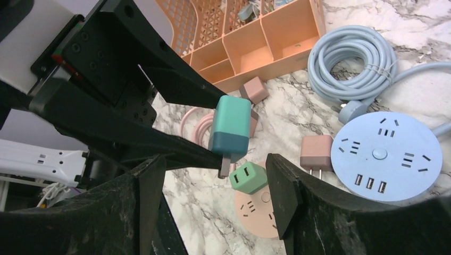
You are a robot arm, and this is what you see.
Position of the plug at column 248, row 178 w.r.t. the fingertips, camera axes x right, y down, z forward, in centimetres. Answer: (3.4, 4.6, 15.4)
